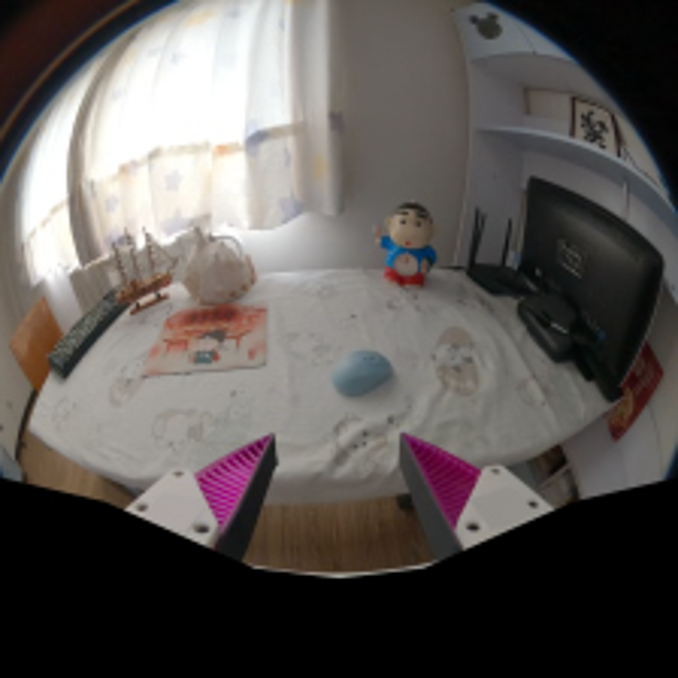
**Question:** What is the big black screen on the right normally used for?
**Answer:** It is normally used for displaying images from a computer or other device.

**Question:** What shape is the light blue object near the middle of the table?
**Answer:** It is a rounded oval with a smooth, domed top.

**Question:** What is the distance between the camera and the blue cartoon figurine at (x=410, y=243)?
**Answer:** 0.579 m

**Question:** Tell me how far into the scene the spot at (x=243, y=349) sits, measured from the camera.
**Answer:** 0.478 m

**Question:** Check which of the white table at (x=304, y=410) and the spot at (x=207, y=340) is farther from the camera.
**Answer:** the spot at (x=207, y=340)

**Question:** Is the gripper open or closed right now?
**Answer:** The gripper is open, with a wide gap between its two fingers.

